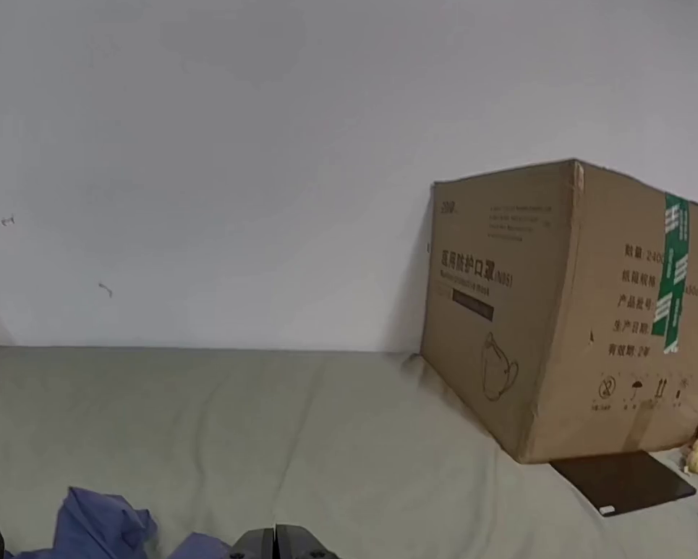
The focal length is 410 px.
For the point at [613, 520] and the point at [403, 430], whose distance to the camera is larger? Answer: point at [403, 430]
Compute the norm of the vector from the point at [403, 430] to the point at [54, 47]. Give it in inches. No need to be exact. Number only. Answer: 55
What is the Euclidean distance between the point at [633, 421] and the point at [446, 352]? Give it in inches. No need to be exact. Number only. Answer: 19
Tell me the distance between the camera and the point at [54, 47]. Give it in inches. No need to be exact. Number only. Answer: 36
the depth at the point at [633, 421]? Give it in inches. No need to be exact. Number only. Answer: 26
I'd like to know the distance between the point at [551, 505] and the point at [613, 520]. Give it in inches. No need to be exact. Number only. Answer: 4
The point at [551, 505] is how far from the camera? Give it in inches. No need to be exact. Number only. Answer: 20
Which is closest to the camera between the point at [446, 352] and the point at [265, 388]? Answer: point at [265, 388]
